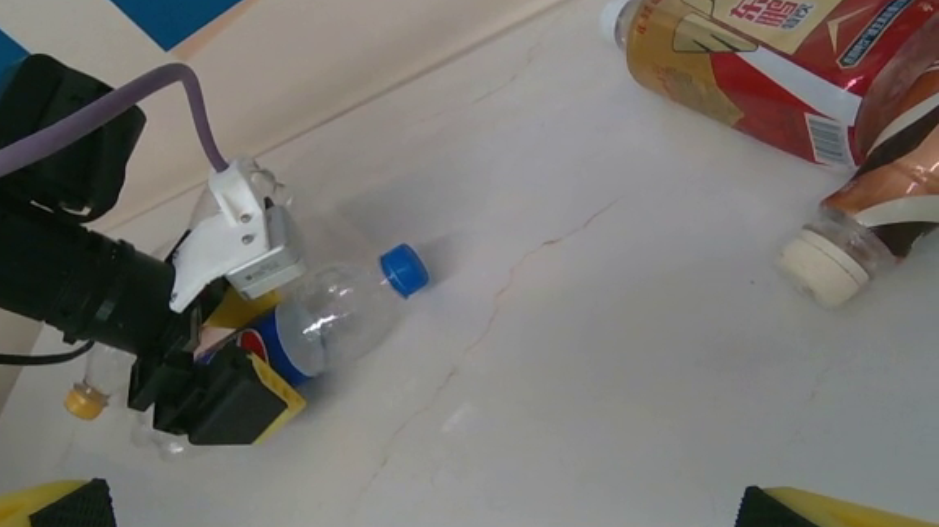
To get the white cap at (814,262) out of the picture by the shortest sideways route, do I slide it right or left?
right

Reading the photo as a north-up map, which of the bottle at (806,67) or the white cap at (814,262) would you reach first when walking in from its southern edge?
the white cap

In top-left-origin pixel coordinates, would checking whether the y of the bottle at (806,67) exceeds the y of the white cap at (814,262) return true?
no

